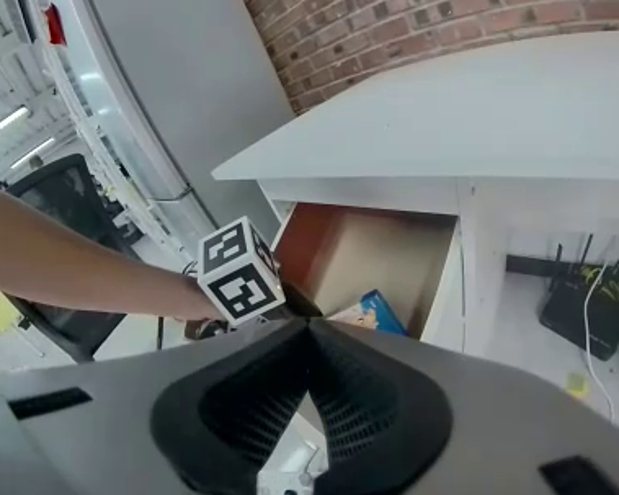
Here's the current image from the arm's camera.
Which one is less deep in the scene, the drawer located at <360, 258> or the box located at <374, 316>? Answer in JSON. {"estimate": "box"}
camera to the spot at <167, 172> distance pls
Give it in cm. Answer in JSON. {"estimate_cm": 58.2}
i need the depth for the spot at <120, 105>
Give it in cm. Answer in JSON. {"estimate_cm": 45.7}
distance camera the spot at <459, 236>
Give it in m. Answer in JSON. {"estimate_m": 0.241}
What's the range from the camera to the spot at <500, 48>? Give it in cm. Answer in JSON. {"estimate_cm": 34.0}
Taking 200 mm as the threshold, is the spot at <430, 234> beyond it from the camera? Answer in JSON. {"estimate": true}
